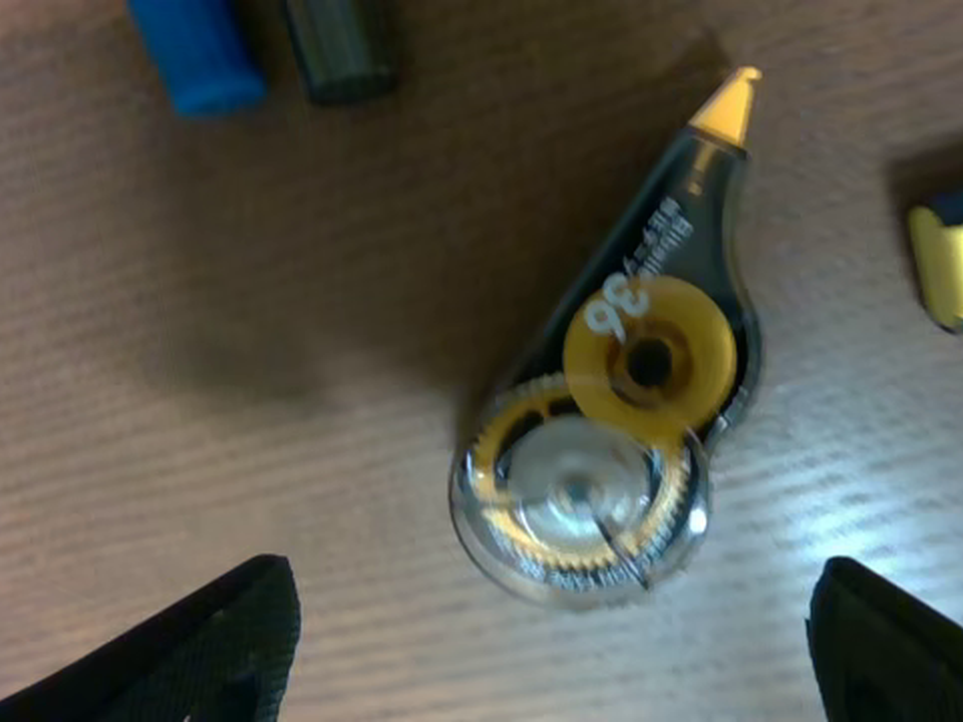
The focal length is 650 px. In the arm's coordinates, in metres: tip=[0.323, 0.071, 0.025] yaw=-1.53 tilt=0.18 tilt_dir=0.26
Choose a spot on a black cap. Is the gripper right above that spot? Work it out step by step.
Black cap: pixel (340, 33)
Going straight down, the gripper lands at: (549, 511)
Gap right in the image ≈ -0.032 m
Gap up in the image ≈ 0.079 m
Image right, in the arm's axes = (cos(yaw), sin(yaw)) = (cos(-1.53), sin(-1.53)) = (0.041, -0.999)
Image up, in the arm's axes = (-sin(yaw), cos(yaw)) = (0.999, 0.041)
Move = gap right · image right + gap up · image up = -0.032 · (0.041, -0.999) + 0.079 · (0.999, 0.041) = (0.078, 0.035) m
Target = tip + move = (0.323, 0.071) + (0.078, 0.035) = (0.401, 0.106) m
Length of the move = √(0.078² + 0.035²) = 0.085 m
Lined up (within 0.02 m)? 0.085 ≥ 0.02, so no
